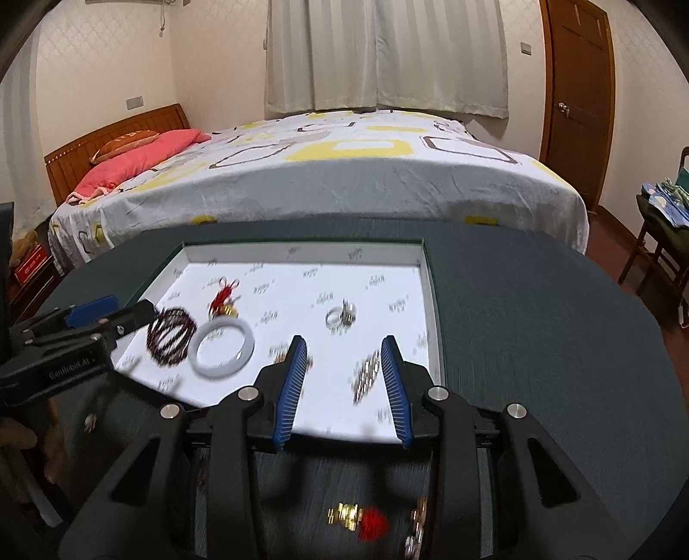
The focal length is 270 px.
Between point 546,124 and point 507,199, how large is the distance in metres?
1.78

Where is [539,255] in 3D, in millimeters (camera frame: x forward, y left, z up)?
(320, -295, 34)

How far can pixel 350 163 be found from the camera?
1.440 feet

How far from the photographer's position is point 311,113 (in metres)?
1.55

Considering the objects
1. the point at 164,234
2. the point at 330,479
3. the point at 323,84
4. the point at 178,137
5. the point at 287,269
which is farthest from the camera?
the point at 323,84

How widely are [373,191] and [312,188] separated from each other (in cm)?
11.3

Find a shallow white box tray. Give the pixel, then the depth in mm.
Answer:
[430, 301], 228 mm

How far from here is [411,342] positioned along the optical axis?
8.62 inches

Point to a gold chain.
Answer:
[415,530]

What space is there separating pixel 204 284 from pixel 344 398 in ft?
0.76

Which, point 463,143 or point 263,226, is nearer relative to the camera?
point 263,226

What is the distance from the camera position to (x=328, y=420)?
171mm

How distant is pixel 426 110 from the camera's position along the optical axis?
141.4cm

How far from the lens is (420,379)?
0.09 metres

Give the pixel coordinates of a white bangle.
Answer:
(221, 344)

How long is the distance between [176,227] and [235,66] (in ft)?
5.80

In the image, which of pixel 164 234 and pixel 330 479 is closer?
pixel 330 479

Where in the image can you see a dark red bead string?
(170, 334)

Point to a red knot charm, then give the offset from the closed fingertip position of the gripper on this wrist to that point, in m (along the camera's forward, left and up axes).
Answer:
(221, 297), offset (0.127, 0.129, 0.017)

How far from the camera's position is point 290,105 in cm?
153.9

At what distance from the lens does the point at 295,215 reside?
1.609 feet

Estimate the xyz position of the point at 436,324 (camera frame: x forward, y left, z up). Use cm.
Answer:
(19.6, -7.2, -3.6)
